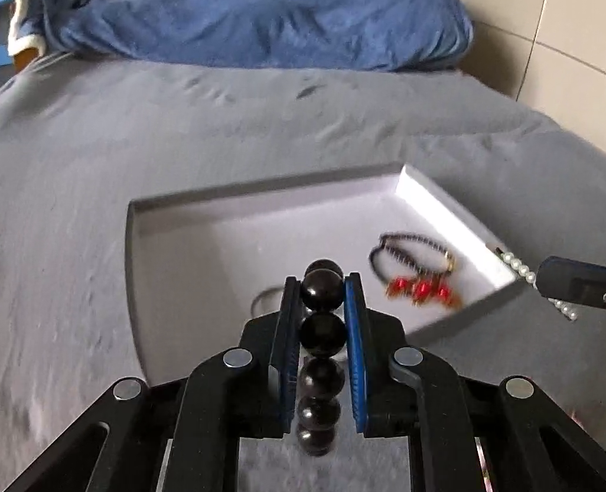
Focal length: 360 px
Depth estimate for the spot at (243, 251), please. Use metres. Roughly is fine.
0.31 metres
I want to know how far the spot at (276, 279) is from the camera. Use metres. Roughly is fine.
0.29 metres
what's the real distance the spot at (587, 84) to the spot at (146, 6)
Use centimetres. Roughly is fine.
156 centimetres
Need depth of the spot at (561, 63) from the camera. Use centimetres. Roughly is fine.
107 centimetres
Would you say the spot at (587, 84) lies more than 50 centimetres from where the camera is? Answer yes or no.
Yes
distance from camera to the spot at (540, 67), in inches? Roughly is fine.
47 inches
